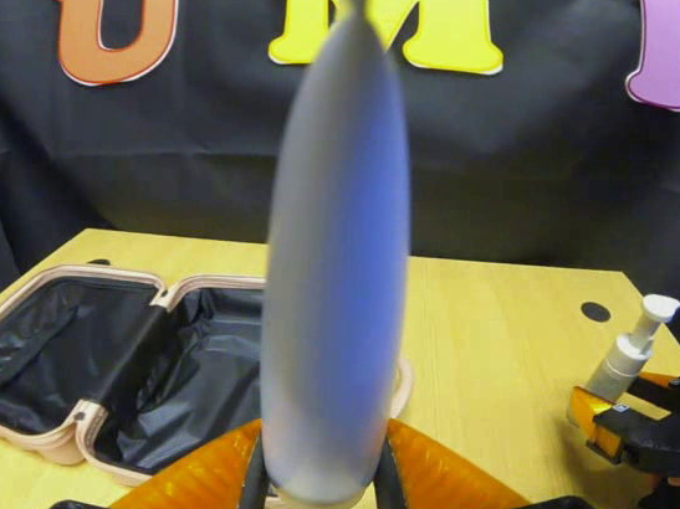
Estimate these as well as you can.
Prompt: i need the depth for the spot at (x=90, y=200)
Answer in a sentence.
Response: It's 69.5 cm away.

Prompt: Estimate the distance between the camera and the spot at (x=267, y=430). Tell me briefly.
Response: Depth: 9.1 cm.

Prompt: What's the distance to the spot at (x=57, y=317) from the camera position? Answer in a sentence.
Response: It's roughly 39.2 cm from the lens.

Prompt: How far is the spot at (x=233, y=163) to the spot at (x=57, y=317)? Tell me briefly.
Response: Roughly 38.9 cm in a straight line.

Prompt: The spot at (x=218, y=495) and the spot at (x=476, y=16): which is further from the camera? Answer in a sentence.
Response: The spot at (x=476, y=16) sits farther back.

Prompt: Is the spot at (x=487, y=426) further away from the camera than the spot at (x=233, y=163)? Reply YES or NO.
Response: NO

